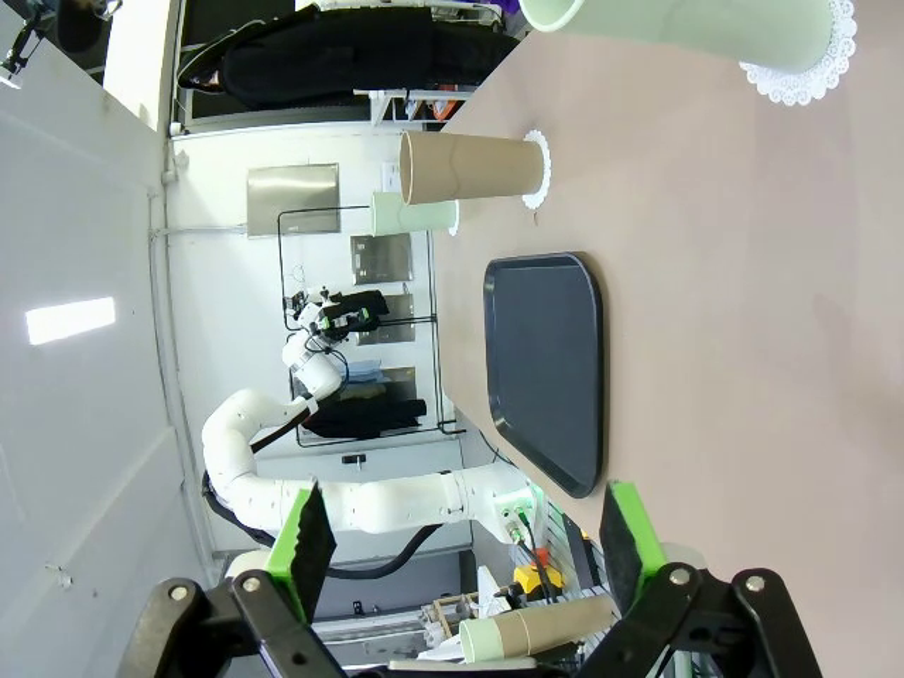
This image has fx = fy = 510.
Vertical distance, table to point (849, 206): 0 cm
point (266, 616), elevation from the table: 28 cm
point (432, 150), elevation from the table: 13 cm
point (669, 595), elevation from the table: 20 cm
